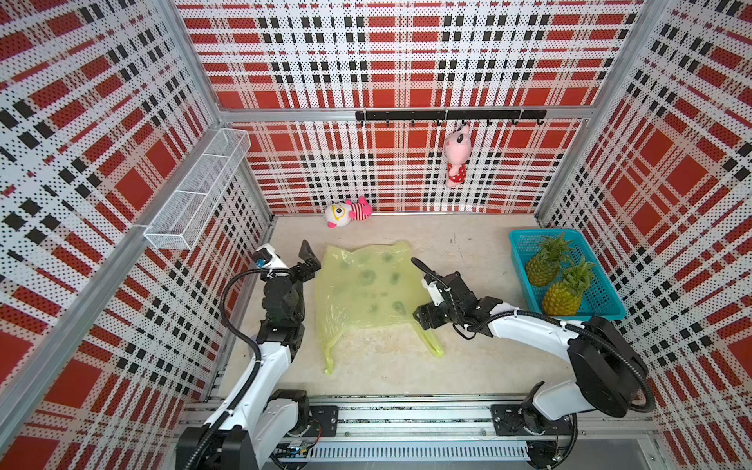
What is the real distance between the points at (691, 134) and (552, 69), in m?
0.384
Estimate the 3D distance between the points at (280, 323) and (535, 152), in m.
1.017
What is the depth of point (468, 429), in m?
0.742
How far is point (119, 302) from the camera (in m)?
0.596
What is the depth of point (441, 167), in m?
1.119
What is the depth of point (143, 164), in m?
0.659
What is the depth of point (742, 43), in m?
0.551
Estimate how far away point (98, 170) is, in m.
0.556
